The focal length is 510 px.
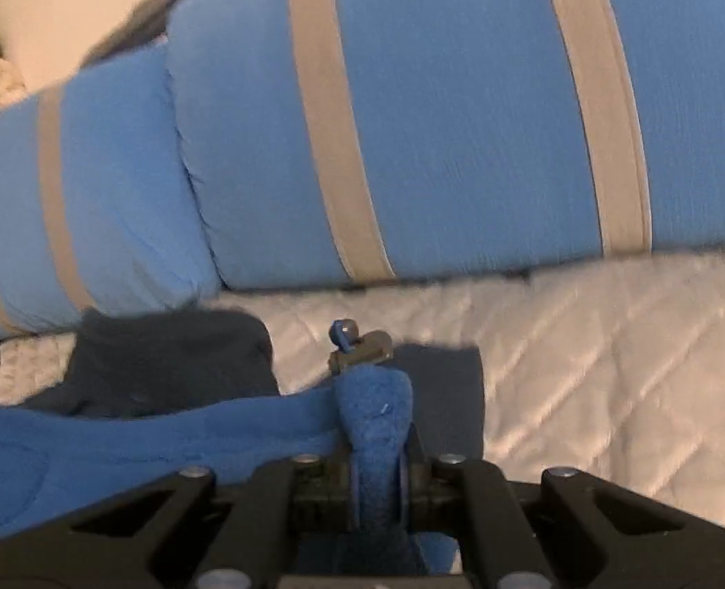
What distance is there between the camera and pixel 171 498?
0.076 metres

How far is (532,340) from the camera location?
12.76 inches

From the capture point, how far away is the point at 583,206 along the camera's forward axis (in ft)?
1.136

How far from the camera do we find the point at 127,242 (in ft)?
1.645

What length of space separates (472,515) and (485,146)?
32.3cm

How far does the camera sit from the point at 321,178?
409 mm

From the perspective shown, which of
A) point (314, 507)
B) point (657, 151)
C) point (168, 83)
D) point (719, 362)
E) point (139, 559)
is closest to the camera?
point (139, 559)

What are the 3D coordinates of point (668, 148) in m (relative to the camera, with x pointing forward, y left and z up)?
(0.306, -0.214, 0.107)

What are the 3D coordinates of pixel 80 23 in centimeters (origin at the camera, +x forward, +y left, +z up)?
(76.4, 53.6, 51.9)

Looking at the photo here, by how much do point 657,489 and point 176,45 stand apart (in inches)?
20.65

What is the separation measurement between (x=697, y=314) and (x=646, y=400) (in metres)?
0.084

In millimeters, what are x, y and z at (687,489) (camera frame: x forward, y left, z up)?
(200, -159, -94)

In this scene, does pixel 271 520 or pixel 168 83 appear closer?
pixel 271 520

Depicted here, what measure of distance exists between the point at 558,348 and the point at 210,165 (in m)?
0.338

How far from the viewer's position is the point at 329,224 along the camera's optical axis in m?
0.424

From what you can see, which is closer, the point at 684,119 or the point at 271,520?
the point at 271,520

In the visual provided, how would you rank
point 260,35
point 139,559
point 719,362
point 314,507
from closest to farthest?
point 139,559, point 314,507, point 719,362, point 260,35

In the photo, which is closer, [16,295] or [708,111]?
[708,111]

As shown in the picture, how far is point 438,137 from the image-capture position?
36.4 centimetres

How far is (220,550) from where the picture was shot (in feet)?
0.205

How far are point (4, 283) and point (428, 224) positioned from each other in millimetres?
566

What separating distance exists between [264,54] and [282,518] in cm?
40.8

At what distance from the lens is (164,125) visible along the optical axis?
0.488m
